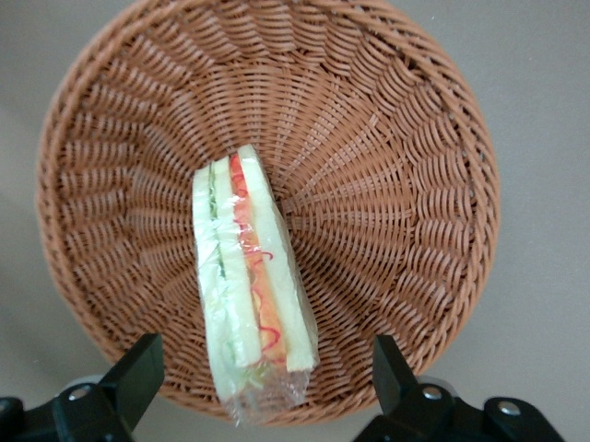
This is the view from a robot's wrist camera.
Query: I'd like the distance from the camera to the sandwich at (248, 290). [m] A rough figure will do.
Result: The depth is 0.18 m.
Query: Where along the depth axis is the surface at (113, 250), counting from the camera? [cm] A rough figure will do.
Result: Approximately 27 cm.
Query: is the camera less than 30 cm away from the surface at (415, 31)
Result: yes
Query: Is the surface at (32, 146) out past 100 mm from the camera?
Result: yes
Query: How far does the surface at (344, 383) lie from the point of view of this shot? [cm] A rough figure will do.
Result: Estimated at 25 cm.
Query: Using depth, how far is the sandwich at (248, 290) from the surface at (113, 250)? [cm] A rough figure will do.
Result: Best guess: 14 cm.
